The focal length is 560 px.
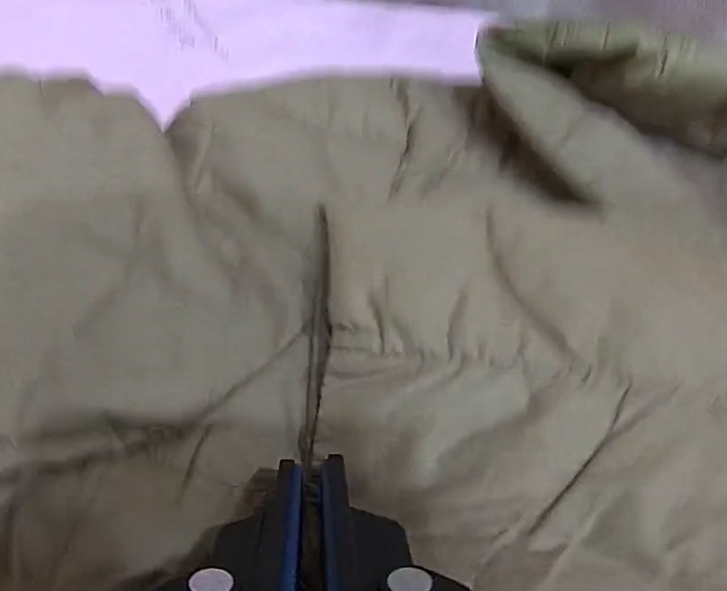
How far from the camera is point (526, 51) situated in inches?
8.06

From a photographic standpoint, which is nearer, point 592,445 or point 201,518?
point 201,518

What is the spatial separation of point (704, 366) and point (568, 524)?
7.5 cm

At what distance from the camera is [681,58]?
21.0 centimetres

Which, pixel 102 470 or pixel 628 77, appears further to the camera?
pixel 628 77

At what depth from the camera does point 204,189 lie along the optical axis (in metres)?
0.169

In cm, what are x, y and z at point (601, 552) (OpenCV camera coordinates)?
(5.3, 5.5, 10.4)

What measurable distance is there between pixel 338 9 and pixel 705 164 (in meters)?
0.244

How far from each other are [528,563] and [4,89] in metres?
0.200

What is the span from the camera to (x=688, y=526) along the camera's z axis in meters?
0.108

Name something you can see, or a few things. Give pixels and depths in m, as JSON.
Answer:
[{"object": "pink sheet", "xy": [96, 9], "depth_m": 0.250}, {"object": "olive-tan quilted jacket", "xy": [537, 324], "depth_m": 0.147}]

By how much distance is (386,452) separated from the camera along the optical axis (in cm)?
11.7

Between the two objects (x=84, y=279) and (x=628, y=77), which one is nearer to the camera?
(x=84, y=279)

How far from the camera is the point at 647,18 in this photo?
0.332 m

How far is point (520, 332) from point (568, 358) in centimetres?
1.5

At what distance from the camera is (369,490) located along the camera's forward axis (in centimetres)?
11.0

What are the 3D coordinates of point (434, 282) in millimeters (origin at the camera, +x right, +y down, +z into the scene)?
(20, -4, 152)

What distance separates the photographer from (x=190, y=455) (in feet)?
0.372
